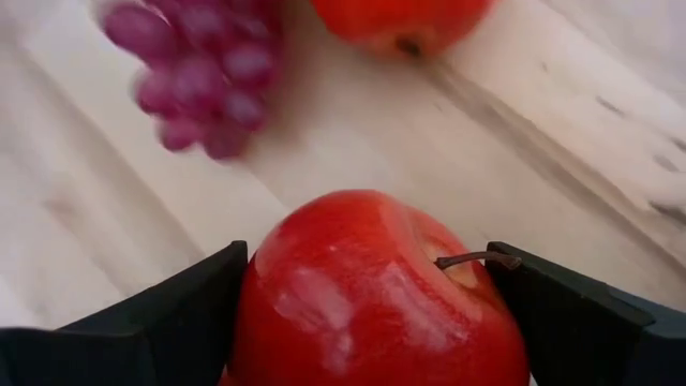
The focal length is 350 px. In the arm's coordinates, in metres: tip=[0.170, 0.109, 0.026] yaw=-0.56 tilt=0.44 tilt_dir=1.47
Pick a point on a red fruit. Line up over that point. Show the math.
Red fruit: pixel (411, 28)
Spot straight below the gripper: (374, 254)
Error right in the image ≈ 0.011 m
Error up in the image ≈ 0.072 m
Image right, in the arm's axes = (cos(yaw), sin(yaw)) = (cos(-0.56), sin(-0.56)) = (0.847, -0.531)
Image up, in the arm's axes = (-sin(yaw), cos(yaw)) = (0.531, 0.847)
Move = error right × image right + error up × image up = 0.011 × (0.847, -0.531) + 0.072 × (0.531, 0.847) = (0.048, 0.055) m
Target = tip + move = (0.170, 0.109) + (0.048, 0.055) = (0.218, 0.164) m
Length of the move = √(0.048² + 0.055²) = 0.073 m
Lined up already (within 0.02 m)? 0.073 ≥ 0.02, so no
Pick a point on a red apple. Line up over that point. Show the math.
Red apple: pixel (358, 317)
Spot straight below the gripper: (374, 254)
Error right in the image ≈ 0.001 m
Error up in the image ≈ -0.008 m
Image right, in the arm's axes = (cos(yaw), sin(yaw)) = (cos(-0.56), sin(-0.56)) = (0.847, -0.531)
Image up, in the arm's axes = (-sin(yaw), cos(yaw)) = (0.531, 0.847)
Move = error right × image right + error up × image up = 0.001 × (0.847, -0.531) + (-0.008) × (0.531, 0.847) = (-0.003, -0.007) m
Target = tip + move = (0.170, 0.109) + (-0.003, -0.007) = (0.167, 0.102) m
Length of the move = √((-0.003)² + (-0.007)²) = 0.008 m
Lined up already (within 0.02 m)? 0.008 < 0.02, so yes
